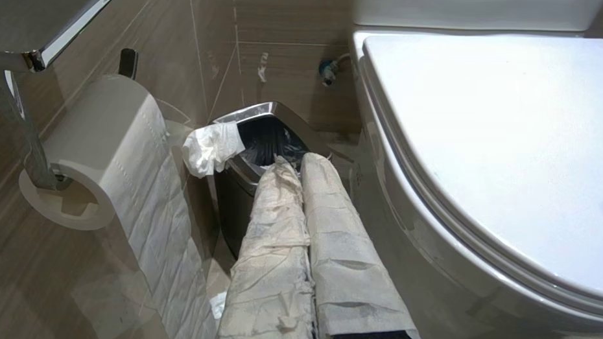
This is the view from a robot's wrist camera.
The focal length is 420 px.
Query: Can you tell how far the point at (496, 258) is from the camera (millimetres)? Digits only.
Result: 434
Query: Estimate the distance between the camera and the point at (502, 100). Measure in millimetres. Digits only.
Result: 605
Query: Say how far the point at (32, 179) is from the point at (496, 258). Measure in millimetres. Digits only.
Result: 412
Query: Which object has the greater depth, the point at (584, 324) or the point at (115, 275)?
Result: point at (115, 275)
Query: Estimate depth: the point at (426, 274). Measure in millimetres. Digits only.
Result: 544
